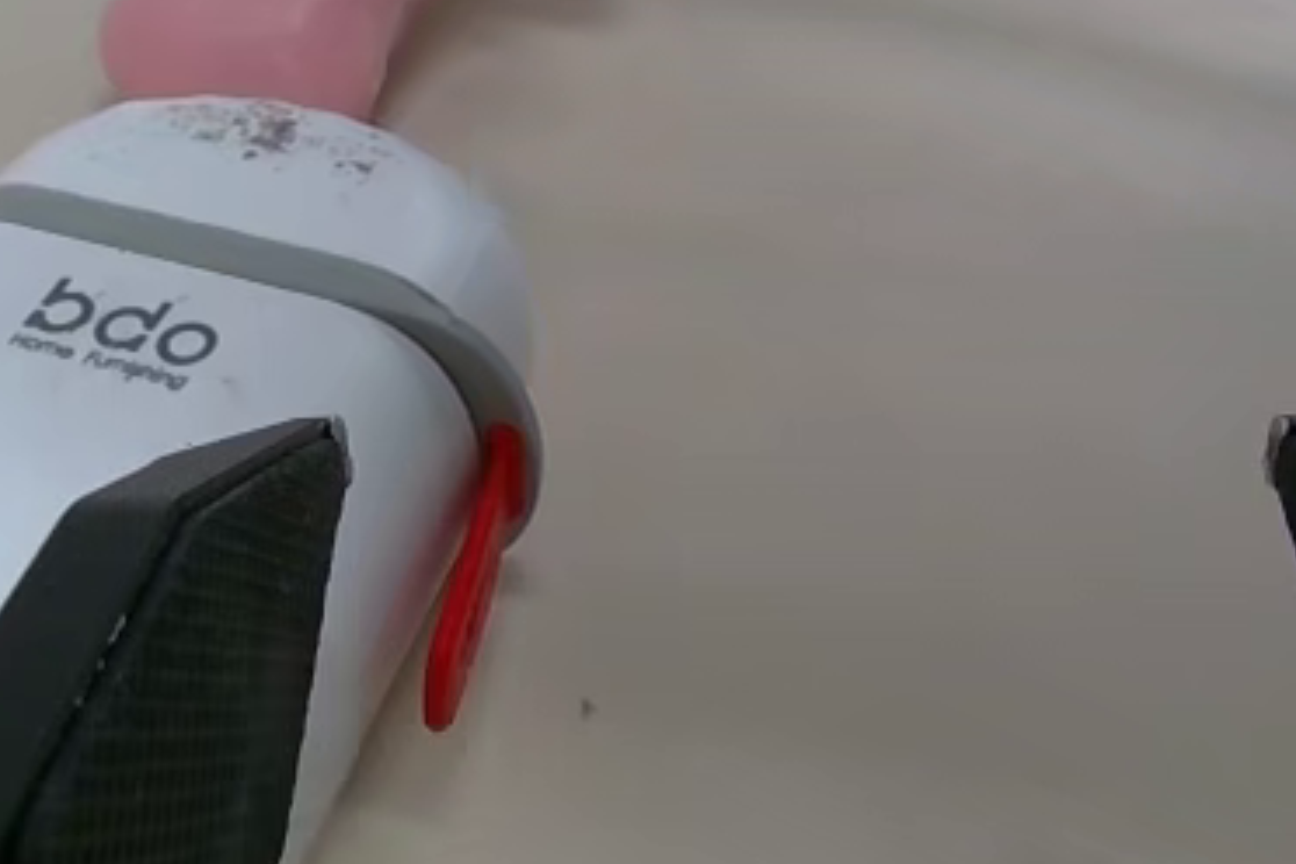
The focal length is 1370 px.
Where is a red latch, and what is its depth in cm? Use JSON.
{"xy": [465, 607], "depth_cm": 14.1}
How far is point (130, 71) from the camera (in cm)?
21.1
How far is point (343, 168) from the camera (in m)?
0.158
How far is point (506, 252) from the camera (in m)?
0.163
